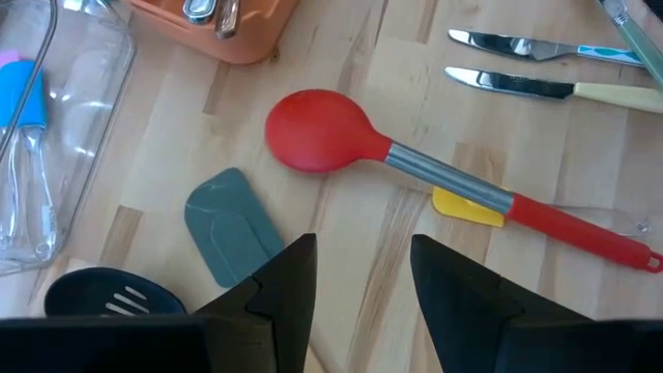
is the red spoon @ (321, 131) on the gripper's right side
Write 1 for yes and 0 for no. 0
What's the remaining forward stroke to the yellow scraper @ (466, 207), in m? 0.152 m ahead.
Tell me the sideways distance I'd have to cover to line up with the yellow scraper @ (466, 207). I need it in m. It's 0.096 m to the right.
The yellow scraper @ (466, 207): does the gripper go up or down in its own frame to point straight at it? Go down.
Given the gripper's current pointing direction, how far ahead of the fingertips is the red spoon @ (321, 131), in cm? Roughly 15.4 cm ahead of the tips.
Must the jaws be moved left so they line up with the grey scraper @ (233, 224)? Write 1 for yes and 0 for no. 1
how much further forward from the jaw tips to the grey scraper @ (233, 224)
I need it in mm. Around 150 mm to go.
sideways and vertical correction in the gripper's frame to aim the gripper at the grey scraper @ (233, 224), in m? You'd move 0.093 m to the left and 0.064 m down.
